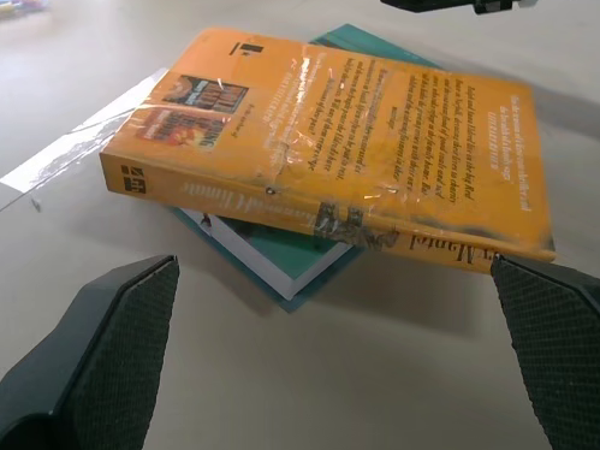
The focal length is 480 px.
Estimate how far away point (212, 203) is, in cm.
25.2
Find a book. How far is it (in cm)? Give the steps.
Pixel: (325, 136)
Opposite edges: (140, 106), (546, 187)
Span in pixels = √((546 − 140)² + (187 − 106)²) = 414 px
Physical span ≈ 23.1 cm
Distance = focal length × physical span / span in pixels = 480 × 23.1 / 414 = 26.8 cm
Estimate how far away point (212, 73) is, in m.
0.302
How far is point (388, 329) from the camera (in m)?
0.242
